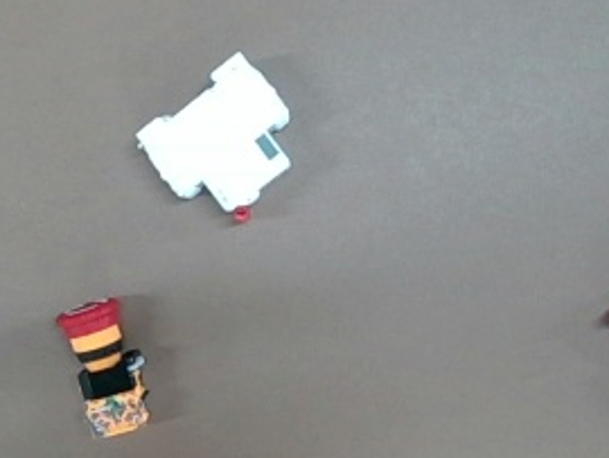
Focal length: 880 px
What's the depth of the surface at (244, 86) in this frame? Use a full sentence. The estimated depth of the surface at (244, 86) from the camera is 48.2 cm.
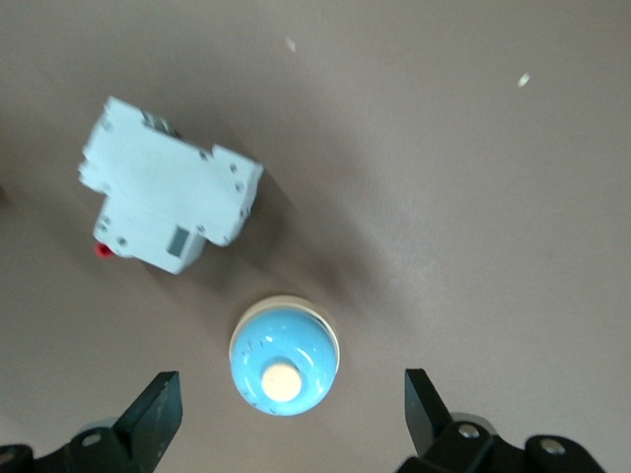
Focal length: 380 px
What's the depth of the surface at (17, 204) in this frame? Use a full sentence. The estimated depth of the surface at (17, 204) from the camera is 21.4 cm.
